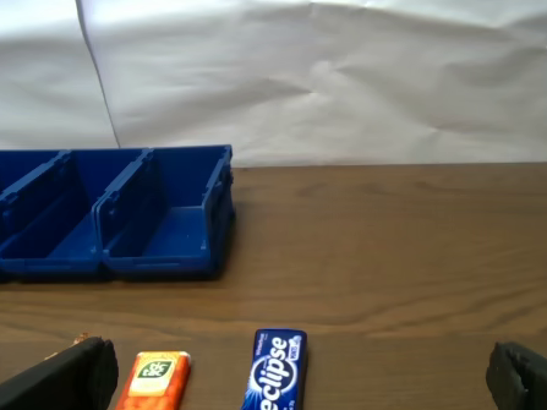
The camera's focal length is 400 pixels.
[request] What's the range from the camera to the orange box at (x=146, y=409)?
a: 476 millimeters
b: 251 millimeters
[reply] b
[request] What's the range from the camera to the blue pack at (x=272, y=406)?
a: 737 millimeters
b: 144 millimeters
c: 428 millimeters
d: 248 millimeters
[reply] d
[request] Relative to the gripper, is the blue pack at (x=272, y=406) on the left?
a: Yes
b: No
[reply] a
[request] sideways move needed to align with the orange box at (x=146, y=409)?
a: left 103 millimeters
b: right 103 millimeters
[reply] a
